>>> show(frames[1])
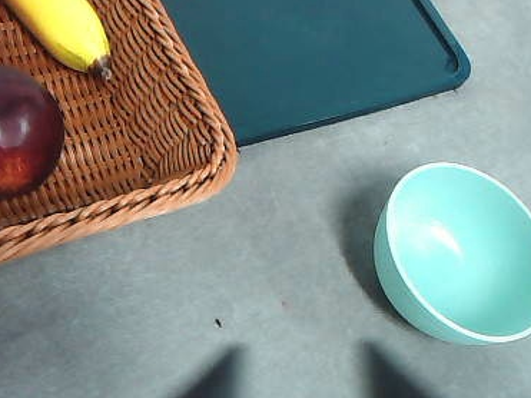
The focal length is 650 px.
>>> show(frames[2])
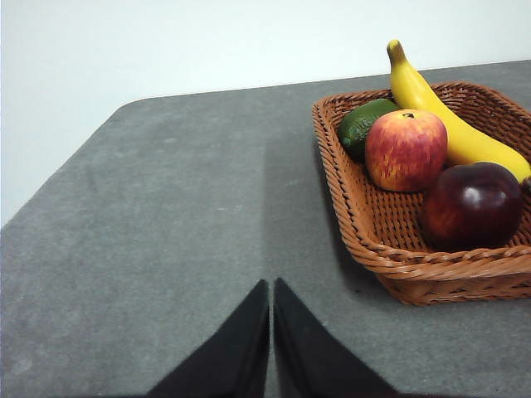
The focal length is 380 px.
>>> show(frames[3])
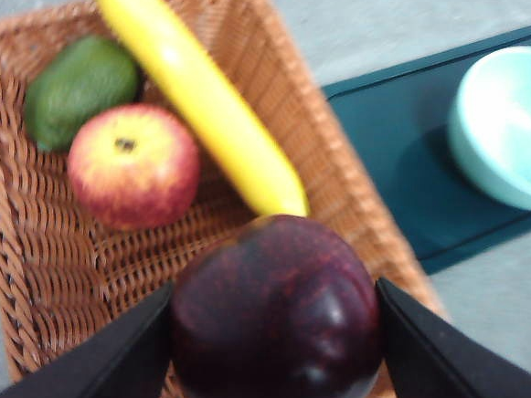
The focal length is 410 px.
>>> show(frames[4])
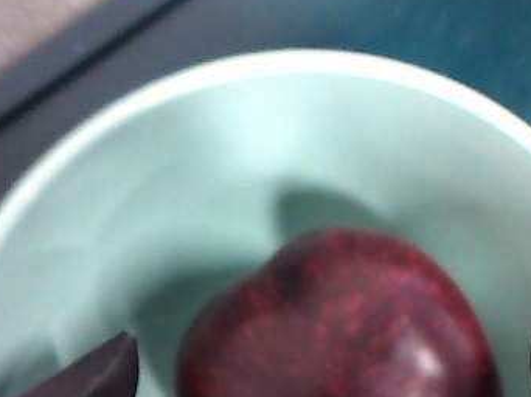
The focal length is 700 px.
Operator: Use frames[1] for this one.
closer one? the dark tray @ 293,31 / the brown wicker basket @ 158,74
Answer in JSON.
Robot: {"value": "brown wicker basket"}
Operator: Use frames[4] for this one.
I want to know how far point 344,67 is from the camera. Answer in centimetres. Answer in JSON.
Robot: {"value_cm": 12.5}
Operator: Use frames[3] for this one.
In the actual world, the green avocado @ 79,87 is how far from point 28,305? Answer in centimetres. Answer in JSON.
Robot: {"value_cm": 12.4}
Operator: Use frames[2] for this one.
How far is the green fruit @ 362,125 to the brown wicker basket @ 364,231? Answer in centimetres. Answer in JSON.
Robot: {"value_cm": 17.5}
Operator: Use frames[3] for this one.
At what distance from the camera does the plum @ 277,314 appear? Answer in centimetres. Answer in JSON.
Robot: {"value_cm": 9.2}
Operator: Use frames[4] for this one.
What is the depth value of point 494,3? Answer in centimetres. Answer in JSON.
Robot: {"value_cm": 19.2}
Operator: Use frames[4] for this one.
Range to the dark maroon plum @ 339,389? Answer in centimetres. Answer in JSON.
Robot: {"value_cm": 11.3}
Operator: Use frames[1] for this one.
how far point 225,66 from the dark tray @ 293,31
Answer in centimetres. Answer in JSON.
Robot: {"value_cm": 7.4}
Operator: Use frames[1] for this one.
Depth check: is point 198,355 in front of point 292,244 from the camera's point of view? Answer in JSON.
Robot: {"value": true}
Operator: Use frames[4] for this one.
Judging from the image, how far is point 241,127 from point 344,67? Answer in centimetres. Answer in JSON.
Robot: {"value_cm": 2.6}
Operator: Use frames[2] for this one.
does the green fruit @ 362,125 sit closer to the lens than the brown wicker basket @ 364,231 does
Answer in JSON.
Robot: {"value": false}
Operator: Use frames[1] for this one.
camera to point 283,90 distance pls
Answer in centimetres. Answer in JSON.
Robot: {"value_cm": 47.7}
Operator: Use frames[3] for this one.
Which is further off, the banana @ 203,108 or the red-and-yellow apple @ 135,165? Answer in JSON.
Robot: {"value": "banana"}
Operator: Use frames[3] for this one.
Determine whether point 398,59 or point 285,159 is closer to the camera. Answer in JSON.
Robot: {"value": "point 285,159"}
